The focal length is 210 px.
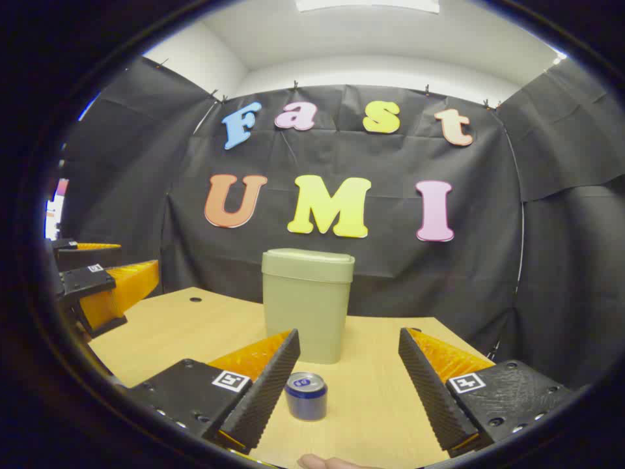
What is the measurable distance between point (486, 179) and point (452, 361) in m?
1.010

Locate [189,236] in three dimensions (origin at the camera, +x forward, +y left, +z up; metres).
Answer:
(0.945, 0.644, -0.006)

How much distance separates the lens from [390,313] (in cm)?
78.9

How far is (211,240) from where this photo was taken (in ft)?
3.077

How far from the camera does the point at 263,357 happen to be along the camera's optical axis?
10.1 cm

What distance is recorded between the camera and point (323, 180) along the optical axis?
0.929 m

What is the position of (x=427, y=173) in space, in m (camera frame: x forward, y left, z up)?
(0.794, -0.497, 0.318)

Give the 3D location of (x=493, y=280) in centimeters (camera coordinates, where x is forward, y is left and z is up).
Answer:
(63.7, -78.1, -22.9)

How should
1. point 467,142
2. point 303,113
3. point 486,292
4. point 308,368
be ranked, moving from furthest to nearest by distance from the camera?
point 303,113 → point 467,142 → point 486,292 → point 308,368

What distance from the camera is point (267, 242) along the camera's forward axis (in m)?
0.925

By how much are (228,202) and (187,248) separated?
350 mm

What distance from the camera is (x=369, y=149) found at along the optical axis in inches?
35.09

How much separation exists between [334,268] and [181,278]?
3.159ft

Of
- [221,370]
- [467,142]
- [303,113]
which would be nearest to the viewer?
[221,370]

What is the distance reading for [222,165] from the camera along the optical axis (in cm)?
99.3

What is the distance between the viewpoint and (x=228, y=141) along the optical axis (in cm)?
101.0

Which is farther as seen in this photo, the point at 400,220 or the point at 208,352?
the point at 400,220

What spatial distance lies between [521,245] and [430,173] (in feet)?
1.966

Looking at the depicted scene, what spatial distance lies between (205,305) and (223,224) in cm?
42.7

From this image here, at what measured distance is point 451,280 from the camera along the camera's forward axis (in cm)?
71.8

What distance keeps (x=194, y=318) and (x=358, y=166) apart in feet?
3.204

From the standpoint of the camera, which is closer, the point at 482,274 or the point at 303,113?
the point at 482,274

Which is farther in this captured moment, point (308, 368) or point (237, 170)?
point (237, 170)
